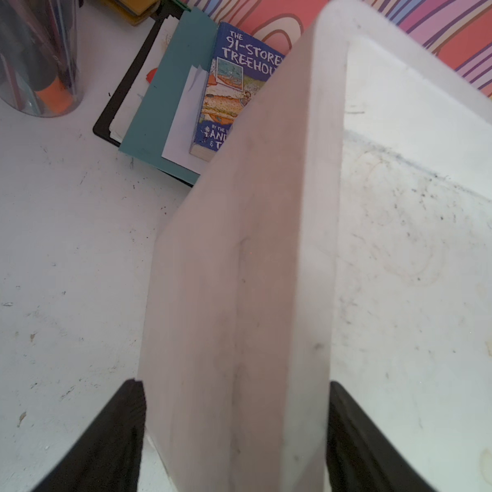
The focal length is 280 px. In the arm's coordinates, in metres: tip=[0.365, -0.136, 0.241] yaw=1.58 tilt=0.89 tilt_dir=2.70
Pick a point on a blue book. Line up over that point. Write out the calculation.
Blue book: at (245, 62)
Going straight down, the gripper lands at: (240, 397)
Gap right in the image ≈ 0.095 m
Gap up in the image ≈ 0.356 m
Image right, in the arm's axes = (cos(yaw), sin(yaw)) = (cos(1.58), sin(1.58)) = (-0.009, 1.000)
Image up, in the arm's axes = (-sin(yaw), cos(yaw)) = (-1.000, -0.009)
Move = gap right * image right + gap up * image up = 0.095 * (-0.009, 1.000) + 0.356 * (-1.000, -0.009) = (-0.357, 0.092) m
Goal = tip + move = (0.365, -0.136) + (-0.357, 0.092) = (0.008, -0.044) m
Length of the move = sqrt((-0.357)^2 + 0.092^2) = 0.369 m
Lined up already (within 0.02 m)? 0.369 >= 0.02, so no
